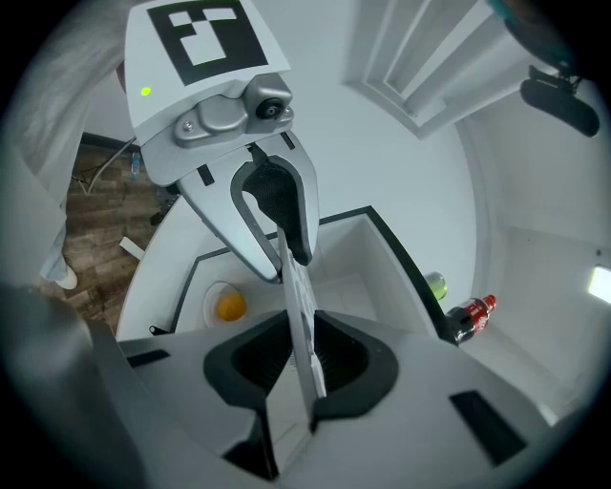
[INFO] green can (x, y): x=436, y=286
